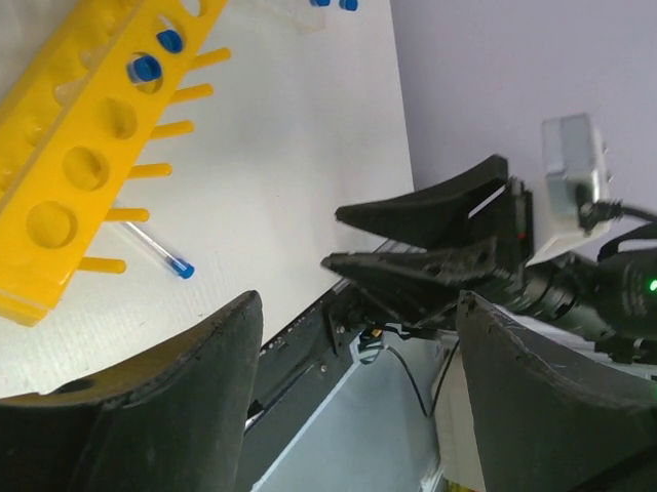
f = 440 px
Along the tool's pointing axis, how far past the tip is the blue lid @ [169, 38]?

Measured along the approach axis, the fingertips are short of the blue lid @ [169, 38] by 6.8 in.

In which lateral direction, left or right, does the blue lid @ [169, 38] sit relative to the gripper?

In this image, the blue lid @ [169, 38] sits on the gripper's left.

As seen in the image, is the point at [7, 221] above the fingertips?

Yes.

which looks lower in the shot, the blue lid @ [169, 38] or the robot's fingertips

The robot's fingertips are lower in the shot.

